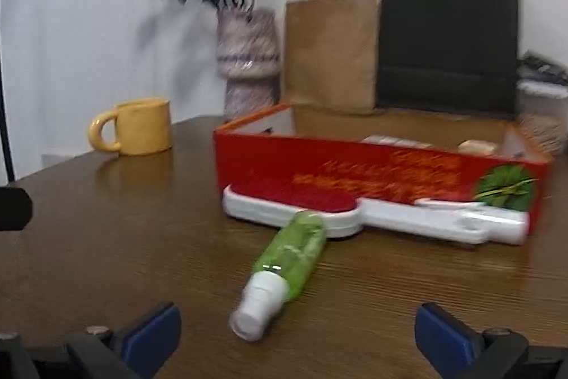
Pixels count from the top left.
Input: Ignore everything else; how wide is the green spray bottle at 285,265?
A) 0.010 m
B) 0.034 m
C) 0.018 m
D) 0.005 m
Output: B
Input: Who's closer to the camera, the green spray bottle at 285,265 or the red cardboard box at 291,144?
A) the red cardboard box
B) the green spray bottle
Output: B
